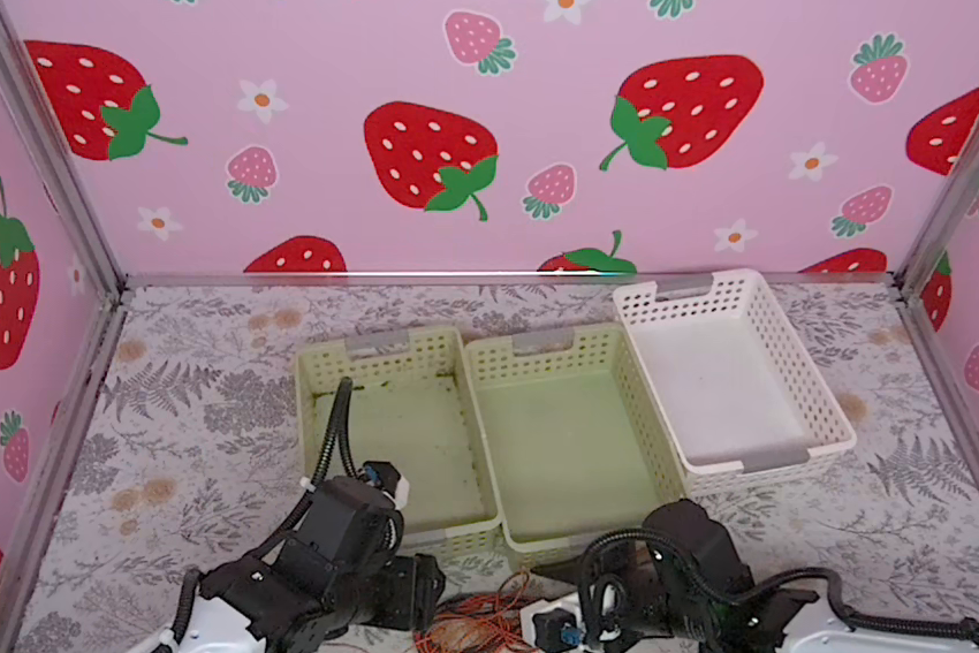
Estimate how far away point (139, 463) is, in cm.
103.4
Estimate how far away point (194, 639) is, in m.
0.549
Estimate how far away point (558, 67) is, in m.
1.016
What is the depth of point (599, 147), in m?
1.105
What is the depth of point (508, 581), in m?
0.942
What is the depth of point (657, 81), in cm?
103.3
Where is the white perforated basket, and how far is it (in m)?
(722, 381), 1.128 m
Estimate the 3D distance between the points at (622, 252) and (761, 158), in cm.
23.2
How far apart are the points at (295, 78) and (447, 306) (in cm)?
37.0
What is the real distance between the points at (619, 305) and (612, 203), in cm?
15.6
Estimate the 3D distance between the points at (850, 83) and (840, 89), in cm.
1.5
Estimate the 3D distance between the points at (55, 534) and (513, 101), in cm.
75.4
